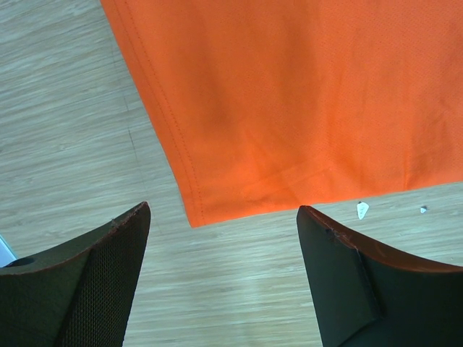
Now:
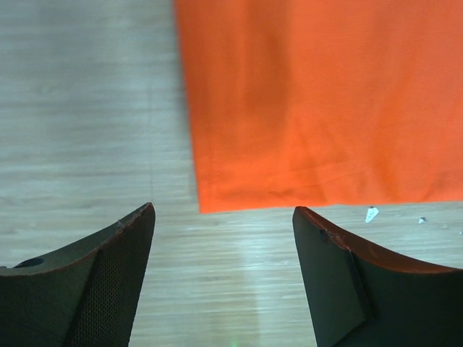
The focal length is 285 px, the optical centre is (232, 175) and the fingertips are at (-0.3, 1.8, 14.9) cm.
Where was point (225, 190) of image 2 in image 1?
[208, 204]
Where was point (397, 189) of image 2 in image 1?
[373, 180]
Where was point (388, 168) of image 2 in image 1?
[355, 161]
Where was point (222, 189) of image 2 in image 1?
[205, 204]
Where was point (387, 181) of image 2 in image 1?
[358, 174]
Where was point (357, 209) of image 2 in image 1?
[344, 206]
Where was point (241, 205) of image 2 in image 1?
[225, 216]
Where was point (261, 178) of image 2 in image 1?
[236, 190]
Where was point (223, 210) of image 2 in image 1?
[211, 222]
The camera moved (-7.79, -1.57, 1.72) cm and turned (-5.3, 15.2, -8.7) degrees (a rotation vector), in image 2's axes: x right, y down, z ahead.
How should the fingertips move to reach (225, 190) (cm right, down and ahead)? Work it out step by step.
Match in image 1: (208, 204)
Lens distortion: small
Without the rotation = (208, 204) rotated by (5.3, -15.2, 8.7) degrees = (126, 168)
Disparity in x = 126 - 225 = -99 px
Pixels from centre = 126 - 232 = -106 px
Depth = (focal length * move right - pixels from centre * move ahead) / disparity = (285 * (-7.79) - (-106) * 1.72) / (-99) = (-2220.15 - (-182.32)) / (-99) = -2037.83 / (-99) = 20.6 cm
Right of the camera = (x - centre x) * depth / focal length = (225 - 232) * 20.6 / 285 = -0.5 cm
Down from the camera = (y - centre y) * depth / focal length = (190 - 175) * 20.6 / 285 = 1.1 cm
Offset = (right, down, depth) - fingertips = (-0.5, 1.1, 20.6) - (-0.3, 1.8, 14.9) = (-0.2, -0.7, 5.7) cm
Between the fingers? no
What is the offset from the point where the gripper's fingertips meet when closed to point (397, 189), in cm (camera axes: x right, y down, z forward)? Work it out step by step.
Match in image 1: (373, 180)
Lens distortion: small
Without the rotation = (373, 180) rotated by (5.3, -15.2, 8.7) degrees = (288, 168)
Disparity in x = 288 - 397 = -109 px
Pixels from centre = 288 - 232 = 56 px
Depth = (focal length * move right - pixels from centre * move ahead) / disparity = (285 * (-7.79) - 56 * 1.72) / (-109) = (-2220.15 - 96.32) / (-109) = -2316.47 / (-109) = 21.3 cm
Right of the camera: about 12.5 cm
Down from the camera: about 1.1 cm
Offset = (right, down, depth) - fingertips = (12.5, 1.1, 21.3) - (-0.3, 1.8, 14.9) = (12.8, -0.7, 6.4) cm
Between the fingers? no
